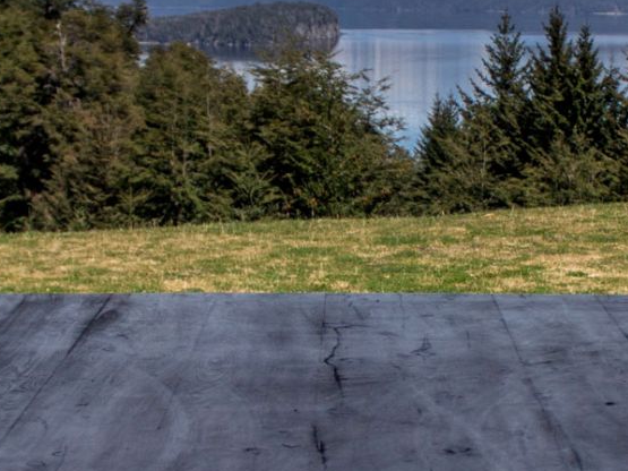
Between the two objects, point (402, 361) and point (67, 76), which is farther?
point (67, 76)

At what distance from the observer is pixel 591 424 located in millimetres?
1162

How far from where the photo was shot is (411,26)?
23.8 m

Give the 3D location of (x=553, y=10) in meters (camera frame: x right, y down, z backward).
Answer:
(2.74, -2.56, -15.44)

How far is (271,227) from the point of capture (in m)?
7.71

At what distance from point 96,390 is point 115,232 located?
6.61 metres

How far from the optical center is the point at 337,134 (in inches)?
484

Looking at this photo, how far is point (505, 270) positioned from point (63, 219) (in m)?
8.21

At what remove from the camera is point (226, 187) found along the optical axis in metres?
12.4

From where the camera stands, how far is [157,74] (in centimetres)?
1501

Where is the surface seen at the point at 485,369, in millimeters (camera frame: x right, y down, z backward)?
(181, 141, -1393)

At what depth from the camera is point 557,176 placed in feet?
40.0

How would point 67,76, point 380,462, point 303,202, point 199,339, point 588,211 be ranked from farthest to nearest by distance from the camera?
1. point 67,76
2. point 303,202
3. point 588,211
4. point 199,339
5. point 380,462

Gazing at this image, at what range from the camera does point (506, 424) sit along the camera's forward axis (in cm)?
117

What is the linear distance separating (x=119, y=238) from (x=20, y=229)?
6.80 m

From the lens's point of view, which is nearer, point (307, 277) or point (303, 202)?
point (307, 277)

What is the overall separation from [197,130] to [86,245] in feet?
17.3

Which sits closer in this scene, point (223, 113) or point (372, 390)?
point (372, 390)

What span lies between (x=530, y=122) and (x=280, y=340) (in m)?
13.2

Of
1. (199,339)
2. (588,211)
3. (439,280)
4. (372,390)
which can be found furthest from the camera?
(588,211)

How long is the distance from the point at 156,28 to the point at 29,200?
4.70m

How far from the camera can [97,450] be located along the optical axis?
3.61 feet

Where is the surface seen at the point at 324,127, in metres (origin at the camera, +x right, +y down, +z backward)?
(0.09, -0.98, -12.25)
